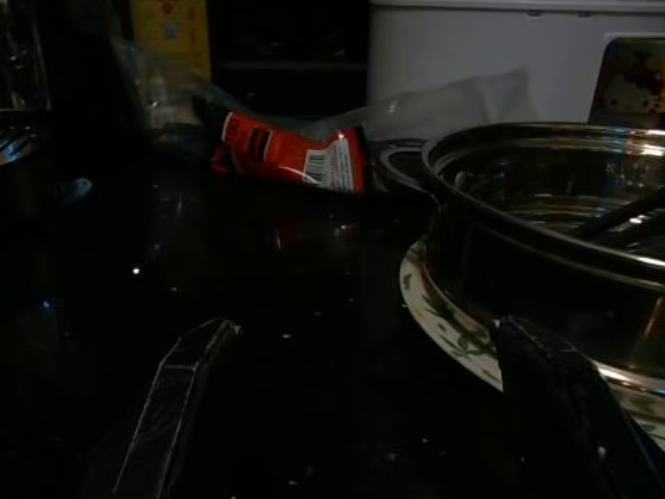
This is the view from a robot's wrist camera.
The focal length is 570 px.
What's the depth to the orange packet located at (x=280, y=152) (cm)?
35.6

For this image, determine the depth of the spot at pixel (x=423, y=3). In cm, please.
38.1

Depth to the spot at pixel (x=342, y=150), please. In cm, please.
35.0

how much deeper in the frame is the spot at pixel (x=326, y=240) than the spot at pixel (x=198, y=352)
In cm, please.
21.4

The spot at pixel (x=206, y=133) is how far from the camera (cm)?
39.3

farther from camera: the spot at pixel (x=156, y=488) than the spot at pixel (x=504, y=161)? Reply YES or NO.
NO

